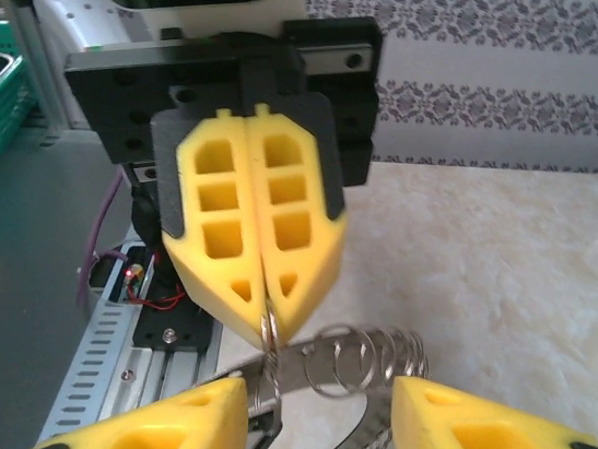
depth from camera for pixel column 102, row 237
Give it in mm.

516 millimetres.

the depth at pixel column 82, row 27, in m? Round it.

0.39 metres.

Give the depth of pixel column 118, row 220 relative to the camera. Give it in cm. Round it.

54 centimetres.

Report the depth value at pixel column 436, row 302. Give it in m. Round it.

0.47 metres.

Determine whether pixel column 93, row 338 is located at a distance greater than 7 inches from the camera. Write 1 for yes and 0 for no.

1

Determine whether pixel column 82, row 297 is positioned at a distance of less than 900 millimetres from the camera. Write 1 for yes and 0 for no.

1

